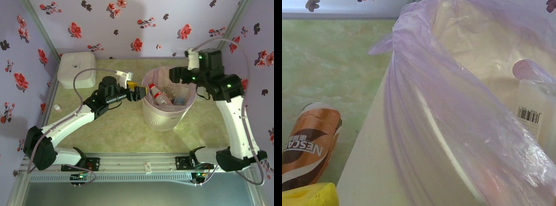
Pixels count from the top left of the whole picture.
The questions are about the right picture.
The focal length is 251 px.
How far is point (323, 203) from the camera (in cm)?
8.4
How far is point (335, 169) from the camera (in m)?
0.369
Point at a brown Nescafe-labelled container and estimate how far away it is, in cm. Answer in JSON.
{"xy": [307, 149], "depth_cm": 30.8}
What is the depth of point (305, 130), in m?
0.321
